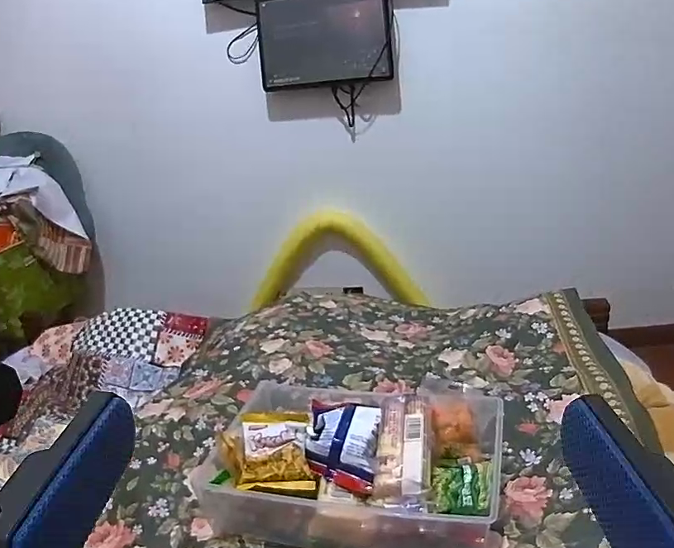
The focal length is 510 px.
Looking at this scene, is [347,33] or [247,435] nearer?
[247,435]

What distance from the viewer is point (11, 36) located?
1.554 meters

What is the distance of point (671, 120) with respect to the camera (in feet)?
4.411

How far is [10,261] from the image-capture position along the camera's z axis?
4.666ft

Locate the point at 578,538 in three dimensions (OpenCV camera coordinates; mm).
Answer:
(202, 226, 356)

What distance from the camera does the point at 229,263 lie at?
1.740 meters

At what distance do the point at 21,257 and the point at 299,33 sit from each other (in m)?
1.142

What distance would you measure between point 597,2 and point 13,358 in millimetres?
1953

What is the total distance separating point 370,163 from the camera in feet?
5.103

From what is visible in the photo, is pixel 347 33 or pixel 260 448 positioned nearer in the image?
pixel 260 448

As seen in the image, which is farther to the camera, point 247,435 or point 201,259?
point 201,259

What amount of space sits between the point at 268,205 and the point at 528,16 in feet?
3.354

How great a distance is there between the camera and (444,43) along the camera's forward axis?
4.555 ft

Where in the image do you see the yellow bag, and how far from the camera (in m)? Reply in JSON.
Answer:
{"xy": [271, 446], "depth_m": 0.433}

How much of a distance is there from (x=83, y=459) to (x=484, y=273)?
64.16 inches

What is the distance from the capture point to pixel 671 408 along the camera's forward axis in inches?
18.55

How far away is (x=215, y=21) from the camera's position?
145.9 centimetres

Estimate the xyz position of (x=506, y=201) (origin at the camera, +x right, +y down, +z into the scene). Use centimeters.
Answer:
(53.1, -22.7, 153.3)
